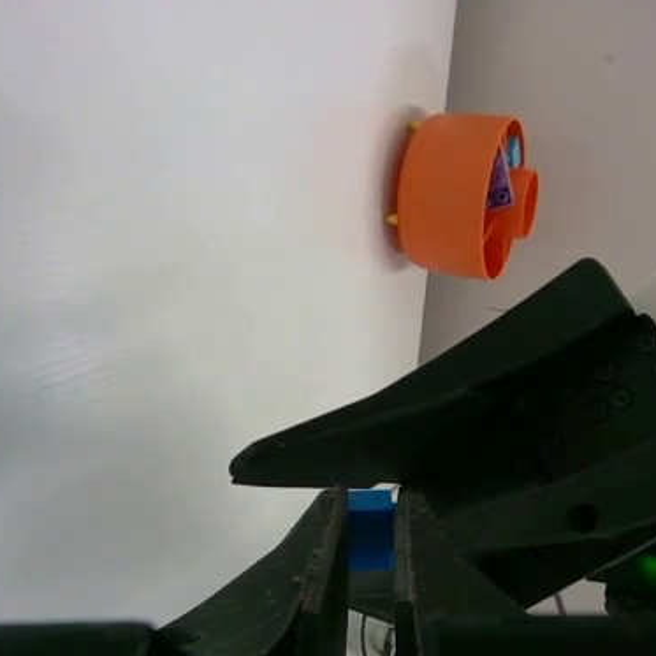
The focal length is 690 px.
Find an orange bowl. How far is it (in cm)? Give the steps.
Pixel: (451, 192)
Edge pixels: (451, 275), (476, 115)
Size in pixels = √((476 − 451)² + (275 − 115)²) = 162 px
Physical size ≈ 14.0 cm
Depth = focal length × physical size / size in pixels = 690 × 14.0 / 162 = 59.6 cm
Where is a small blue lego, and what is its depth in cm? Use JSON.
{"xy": [371, 526], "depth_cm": 14.1}
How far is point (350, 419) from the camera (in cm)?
19.1
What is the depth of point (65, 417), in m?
0.324
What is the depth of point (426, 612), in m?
0.079
